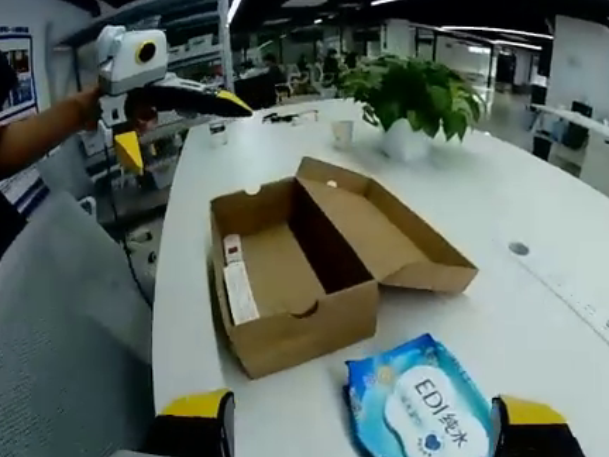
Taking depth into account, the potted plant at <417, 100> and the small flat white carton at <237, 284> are 588 mm apart.
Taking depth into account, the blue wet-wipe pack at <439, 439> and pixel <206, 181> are 792 mm apart.
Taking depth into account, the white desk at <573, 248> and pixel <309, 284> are 501 mm apart.
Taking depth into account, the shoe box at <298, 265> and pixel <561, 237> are 517 mm apart.
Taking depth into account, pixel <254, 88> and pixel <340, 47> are 4136 mm apart.
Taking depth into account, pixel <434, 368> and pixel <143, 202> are 2642 mm apart.
